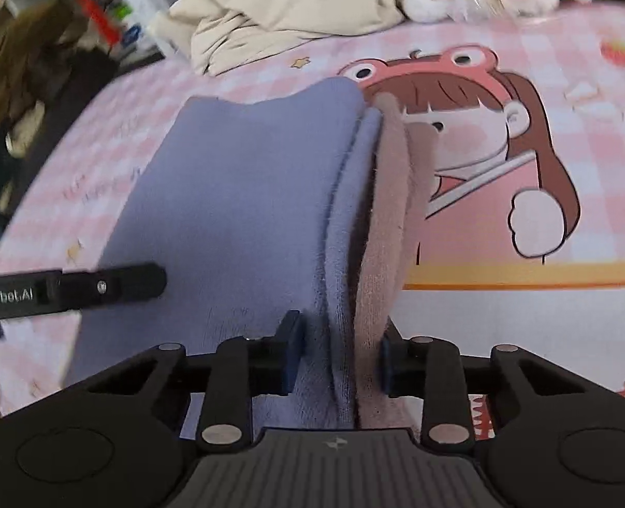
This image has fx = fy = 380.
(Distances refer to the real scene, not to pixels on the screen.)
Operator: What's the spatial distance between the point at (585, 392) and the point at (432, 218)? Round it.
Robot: 16 centimeters
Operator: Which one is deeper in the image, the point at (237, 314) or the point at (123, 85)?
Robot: the point at (123, 85)
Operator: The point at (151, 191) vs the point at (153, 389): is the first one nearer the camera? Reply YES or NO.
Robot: NO
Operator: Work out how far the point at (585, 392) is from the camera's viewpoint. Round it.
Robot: 6 centimeters
